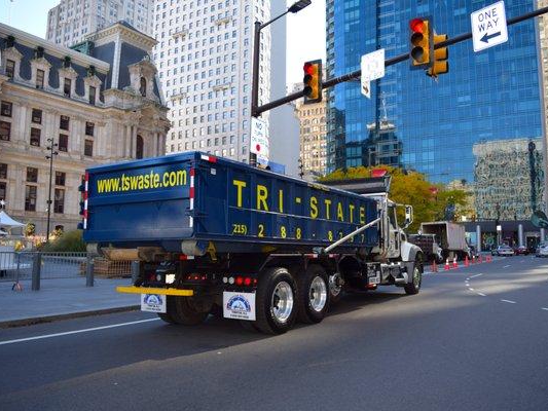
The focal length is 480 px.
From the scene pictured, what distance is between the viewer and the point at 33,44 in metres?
65.6

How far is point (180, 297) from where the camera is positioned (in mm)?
9106

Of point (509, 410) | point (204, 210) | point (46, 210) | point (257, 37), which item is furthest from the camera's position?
point (46, 210)

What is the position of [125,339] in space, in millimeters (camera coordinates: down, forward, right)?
(2205, 7940, -2429)

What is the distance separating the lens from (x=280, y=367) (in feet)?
19.6

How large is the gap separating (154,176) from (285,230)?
8.16 ft

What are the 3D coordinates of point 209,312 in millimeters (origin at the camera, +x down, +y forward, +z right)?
(2172, 9718, -1305)

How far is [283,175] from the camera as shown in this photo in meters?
8.72

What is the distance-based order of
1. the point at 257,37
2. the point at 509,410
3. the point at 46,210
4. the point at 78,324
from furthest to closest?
the point at 46,210, the point at 257,37, the point at 78,324, the point at 509,410

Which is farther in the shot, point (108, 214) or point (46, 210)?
point (46, 210)

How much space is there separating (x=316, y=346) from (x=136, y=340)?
295 cm

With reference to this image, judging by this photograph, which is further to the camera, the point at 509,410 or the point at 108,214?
the point at 108,214

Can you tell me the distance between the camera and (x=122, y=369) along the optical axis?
5974 millimetres

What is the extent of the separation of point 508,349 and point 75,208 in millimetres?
69637

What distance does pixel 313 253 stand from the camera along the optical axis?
371 inches

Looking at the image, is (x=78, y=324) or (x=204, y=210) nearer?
(x=204, y=210)

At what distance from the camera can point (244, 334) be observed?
8.24m

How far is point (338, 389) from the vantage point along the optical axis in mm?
5011

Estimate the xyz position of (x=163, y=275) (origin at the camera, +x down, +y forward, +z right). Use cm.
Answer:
(121, 829, -189)

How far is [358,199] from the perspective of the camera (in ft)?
38.1

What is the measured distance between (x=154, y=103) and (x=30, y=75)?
17.6 metres

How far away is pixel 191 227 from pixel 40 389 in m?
2.83

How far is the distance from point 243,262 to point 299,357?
2.20 metres
